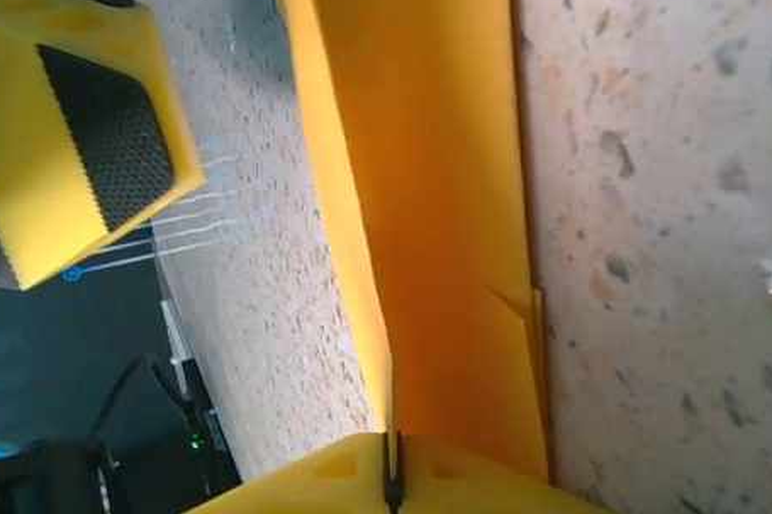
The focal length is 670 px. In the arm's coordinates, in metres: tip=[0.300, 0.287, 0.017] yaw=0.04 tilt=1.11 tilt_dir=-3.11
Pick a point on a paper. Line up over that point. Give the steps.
Paper: pixel (436, 116)
Spot straight below the gripper: (467, 443)
Offset right in the picture ≈ -0.002 m
Offset up in the picture ≈ 0.049 m
Picture right, in the arm's axes = (cos(yaw), sin(yaw)) = (cos(0.04), sin(0.04)) = (0.999, 0.040)
Picture up, in the arm's axes = (-sin(yaw), cos(yaw)) = (-0.040, 0.999)
Move = offset right × picture right + offset up × picture up = -0.002 × (0.999, 0.040) + 0.049 × (-0.040, 0.999) = (-0.004, 0.049) m
Goal = tip + move = (0.300, 0.287) + (-0.004, 0.049) = (0.296, 0.336) m
Length of the move = √((-0.004)² + 0.049²) = 0.049 m
Lined up to begin with (within 0.02 m)? 0.049 ≥ 0.02, so no
